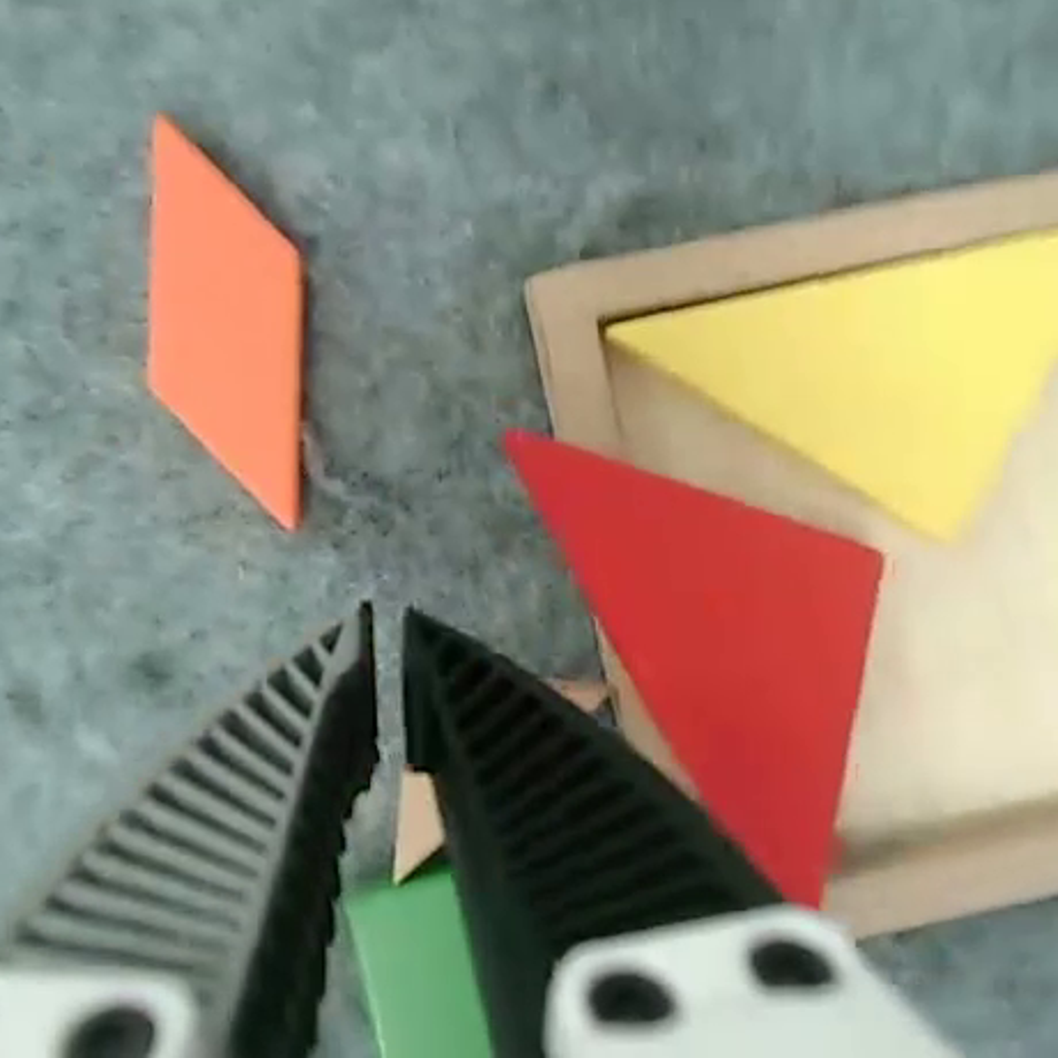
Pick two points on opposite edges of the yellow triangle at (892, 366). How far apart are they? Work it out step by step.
True span ≈ 4.1 cm
Opposite edges: (870, 266), (928, 532)
Span in pixels = sqrt((928 - 870)^2 + (532 - 266)^2) = 272 px
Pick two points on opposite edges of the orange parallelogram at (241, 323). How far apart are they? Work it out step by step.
True span ≈ 2.5 cm
Opposite edges: (148, 323), (307, 323)
Span in pixels = 307 - 148 = 159 px
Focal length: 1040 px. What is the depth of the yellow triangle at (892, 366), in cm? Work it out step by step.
Depth = focal length * true span / span in pixels = 1040 * 4.1 / 272 = 15.7 cm
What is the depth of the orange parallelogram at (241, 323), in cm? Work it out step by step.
Depth = focal length * true span / span in pixels = 1040 * 2.5 / 159 = 16.4 cm
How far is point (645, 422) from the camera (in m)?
0.16
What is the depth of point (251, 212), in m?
0.16
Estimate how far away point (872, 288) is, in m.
0.16
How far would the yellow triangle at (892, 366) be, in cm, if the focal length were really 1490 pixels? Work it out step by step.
Depth = focal length * true span / span in pixels = 1490 * 4.1 / 272 = 22.5 cm
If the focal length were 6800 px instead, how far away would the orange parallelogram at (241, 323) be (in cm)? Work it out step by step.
Depth = focal length * true span / span in pixels = 6800 * 2.5 / 159 = 106.9 cm
